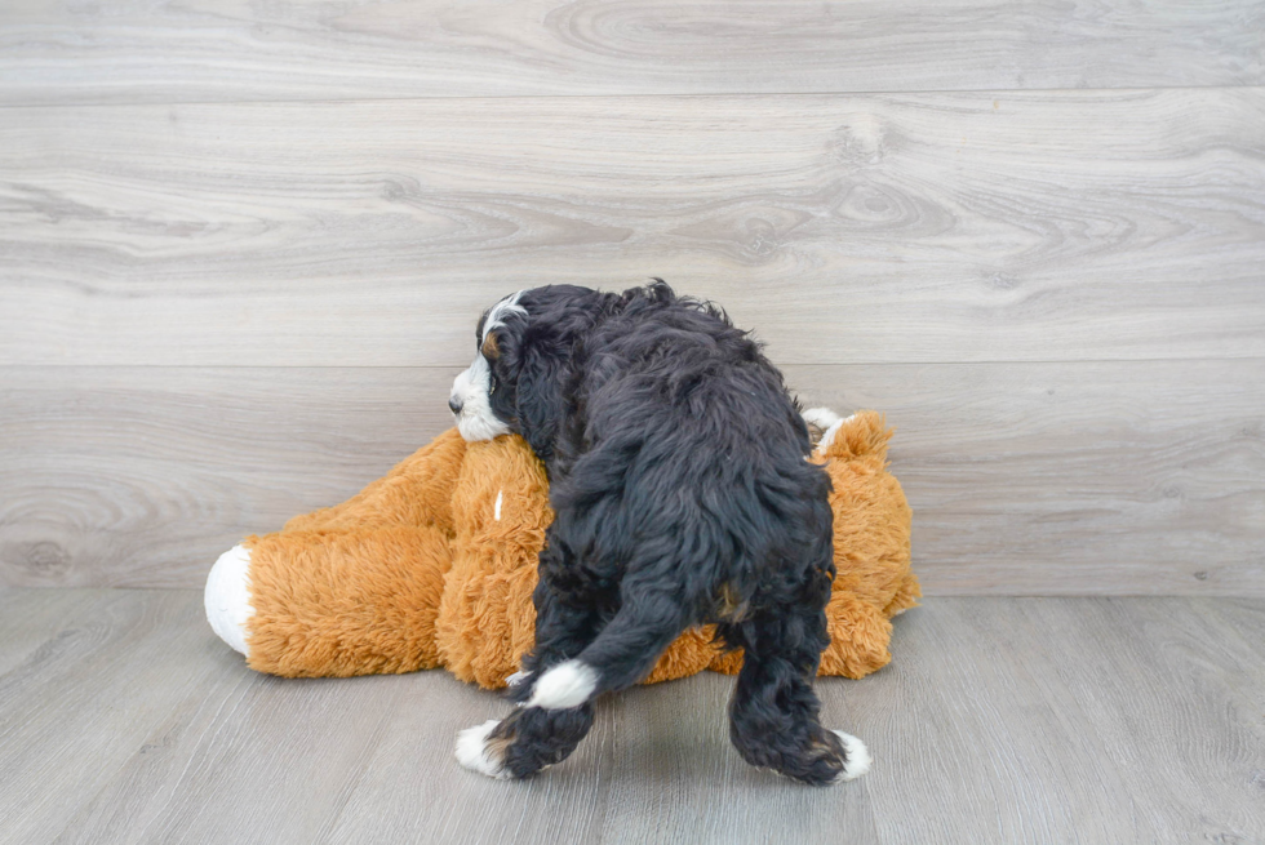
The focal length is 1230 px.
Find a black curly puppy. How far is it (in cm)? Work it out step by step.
Pixel: (658, 517)
Edge pixels: (589, 289), (748, 761)
Size in the image = √((748 − 589)² + (761 − 289)²) = 498 px
Physical size ≈ 35.5 cm
Distance from the camera = focal length × physical size / size in the image = 1230 × 35.5 / 498 = 87.7 cm
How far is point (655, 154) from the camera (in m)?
1.154
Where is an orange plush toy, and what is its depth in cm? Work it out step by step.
Pixel: (484, 559)
Edge pixels: (205, 595), (908, 538)
Size in the image = √((908 − 205)² + (595 − 538)²) = 705 px
Physical size ≈ 62.0 cm
Distance from the camera = focal length × physical size / size in the image = 1230 × 62.0 / 705 = 108.2 cm
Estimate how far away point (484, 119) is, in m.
1.158
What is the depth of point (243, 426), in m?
1.233
